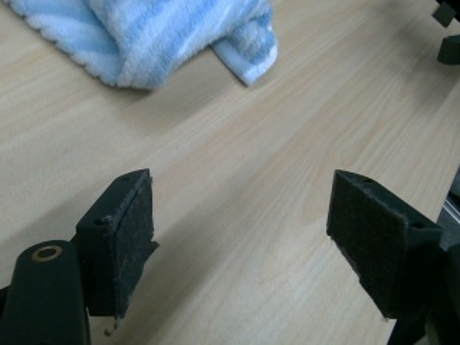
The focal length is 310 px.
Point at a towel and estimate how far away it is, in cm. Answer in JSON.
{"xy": [130, 39], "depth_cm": 13.6}
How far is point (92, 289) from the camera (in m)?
0.070
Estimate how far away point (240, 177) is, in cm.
16.5
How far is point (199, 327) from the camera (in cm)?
12.7
